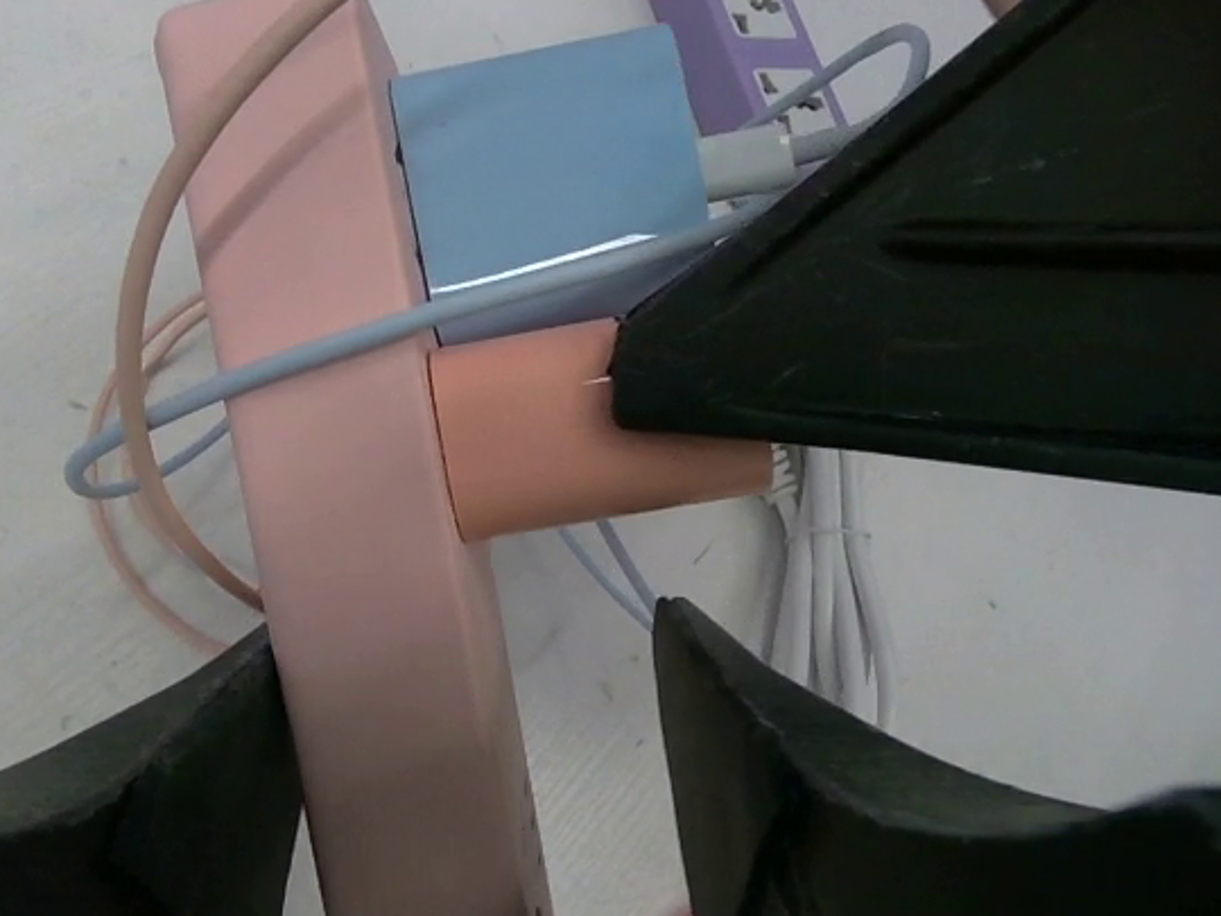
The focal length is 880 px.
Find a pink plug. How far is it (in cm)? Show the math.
Position in the image: (527, 448)
Edges: (590, 324), (622, 514)
Size in the image = √((622 − 590)² + (514 − 324)²) = 193 px
Physical size ≈ 2.5 cm
Depth = focal length × physical size ÷ size in the image = 880 × 2.5 ÷ 193 = 11.4 cm
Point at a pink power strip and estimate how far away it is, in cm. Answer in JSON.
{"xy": [313, 324], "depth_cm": 11.1}
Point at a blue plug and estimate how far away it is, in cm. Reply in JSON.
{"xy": [539, 154], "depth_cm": 12.1}
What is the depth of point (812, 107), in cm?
36.3
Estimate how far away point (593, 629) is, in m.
0.296
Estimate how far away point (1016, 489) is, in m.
0.394
